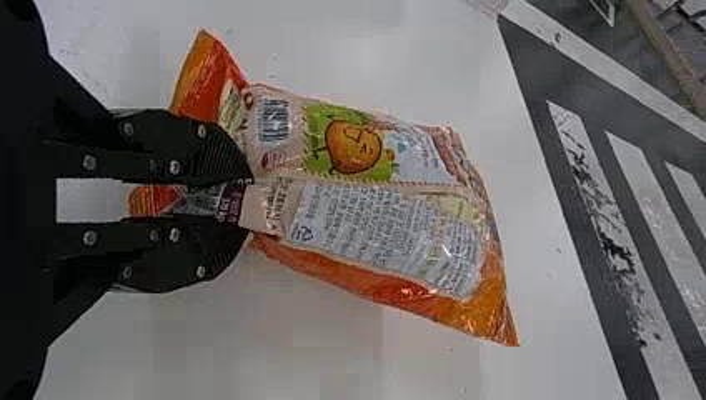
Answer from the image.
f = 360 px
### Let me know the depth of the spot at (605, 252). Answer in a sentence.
Relative to the camera, the spot at (605, 252) sits at a depth of 201 centimetres.

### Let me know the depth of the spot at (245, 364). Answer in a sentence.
Relative to the camera, the spot at (245, 364) sits at a depth of 21 centimetres.

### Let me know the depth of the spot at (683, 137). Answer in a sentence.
Relative to the camera, the spot at (683, 137) sits at a depth of 403 centimetres.

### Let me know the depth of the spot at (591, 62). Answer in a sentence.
Relative to the camera, the spot at (591, 62) sits at a depth of 357 centimetres.

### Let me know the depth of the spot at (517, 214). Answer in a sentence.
Relative to the camera, the spot at (517, 214) sits at a depth of 41 centimetres.

